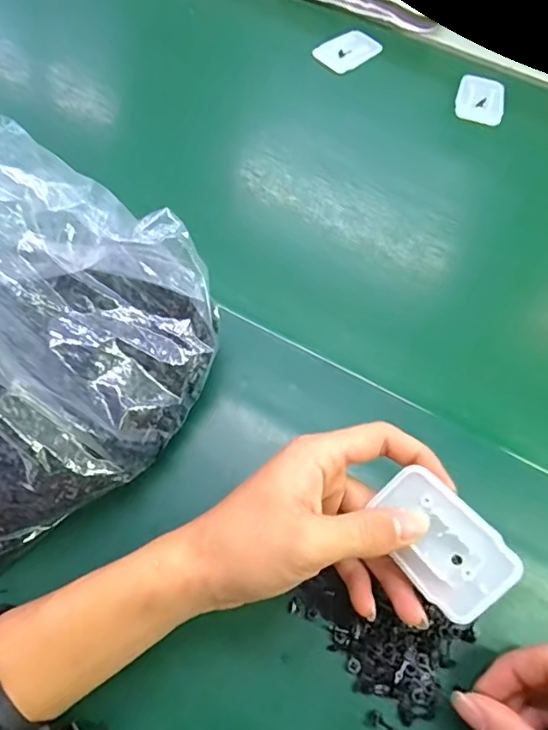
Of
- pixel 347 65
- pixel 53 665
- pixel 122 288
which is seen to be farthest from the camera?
pixel 347 65

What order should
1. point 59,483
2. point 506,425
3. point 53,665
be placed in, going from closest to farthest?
1. point 53,665
2. point 59,483
3. point 506,425

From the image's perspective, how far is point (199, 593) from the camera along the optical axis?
0.239 m

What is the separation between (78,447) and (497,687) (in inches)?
9.60

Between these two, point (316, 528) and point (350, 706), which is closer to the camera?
point (316, 528)

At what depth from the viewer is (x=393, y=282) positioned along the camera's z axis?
41.4 cm

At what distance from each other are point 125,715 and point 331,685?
108mm

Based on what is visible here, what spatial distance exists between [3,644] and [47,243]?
0.673ft

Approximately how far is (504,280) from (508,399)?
221 mm

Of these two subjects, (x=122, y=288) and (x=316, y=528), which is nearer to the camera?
(x=316, y=528)

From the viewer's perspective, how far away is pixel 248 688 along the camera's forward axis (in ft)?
0.923

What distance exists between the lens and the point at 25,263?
29.8 centimetres

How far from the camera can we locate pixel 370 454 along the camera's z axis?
0.263 metres

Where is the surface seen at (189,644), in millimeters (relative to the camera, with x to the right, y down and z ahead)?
(-46, 151, 285)

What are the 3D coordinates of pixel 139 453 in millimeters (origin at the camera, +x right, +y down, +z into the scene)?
(-76, 50, 298)

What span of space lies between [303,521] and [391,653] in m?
0.112

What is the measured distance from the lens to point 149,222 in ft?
1.012

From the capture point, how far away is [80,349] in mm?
293

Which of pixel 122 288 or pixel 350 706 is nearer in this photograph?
pixel 350 706

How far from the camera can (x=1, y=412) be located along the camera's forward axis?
25.8 cm

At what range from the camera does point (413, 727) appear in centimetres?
27.2

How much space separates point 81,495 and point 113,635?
0.256ft

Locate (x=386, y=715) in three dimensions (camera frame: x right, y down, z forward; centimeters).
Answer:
(5.8, 18.2, 27.3)
